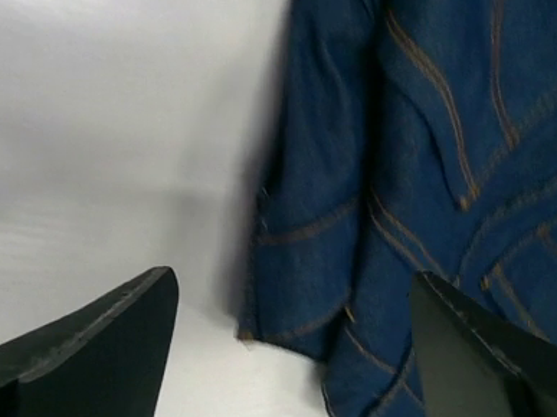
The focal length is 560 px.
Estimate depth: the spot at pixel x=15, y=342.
Its depth is about 9.5 cm.
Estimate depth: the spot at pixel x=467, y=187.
Its depth is about 26.1 cm.
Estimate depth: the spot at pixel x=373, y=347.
Its depth is about 26.0 cm.
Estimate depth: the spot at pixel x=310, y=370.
Its depth is about 29.0 cm.
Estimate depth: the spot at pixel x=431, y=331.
Its depth is about 11.8 cm.
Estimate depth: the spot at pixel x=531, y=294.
Its depth is about 36.4 cm.
